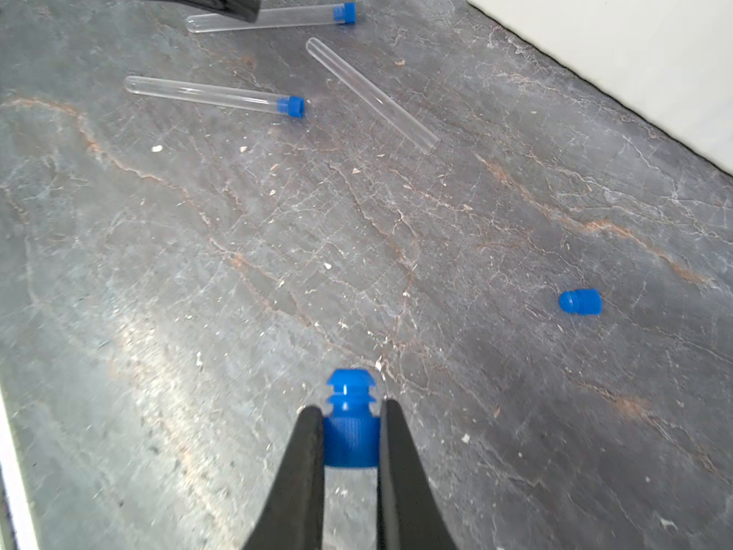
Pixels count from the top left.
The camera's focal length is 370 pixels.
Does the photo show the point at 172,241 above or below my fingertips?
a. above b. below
a
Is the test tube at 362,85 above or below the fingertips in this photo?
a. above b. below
a
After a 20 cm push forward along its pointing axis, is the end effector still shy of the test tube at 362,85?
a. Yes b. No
a
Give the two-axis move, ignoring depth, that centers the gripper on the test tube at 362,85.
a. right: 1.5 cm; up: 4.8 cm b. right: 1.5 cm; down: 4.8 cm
a
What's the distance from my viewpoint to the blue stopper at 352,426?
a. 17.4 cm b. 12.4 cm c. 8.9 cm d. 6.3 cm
c
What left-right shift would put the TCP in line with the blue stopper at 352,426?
right: 0.2 cm
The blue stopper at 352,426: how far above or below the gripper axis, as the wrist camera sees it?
up: 0.8 cm
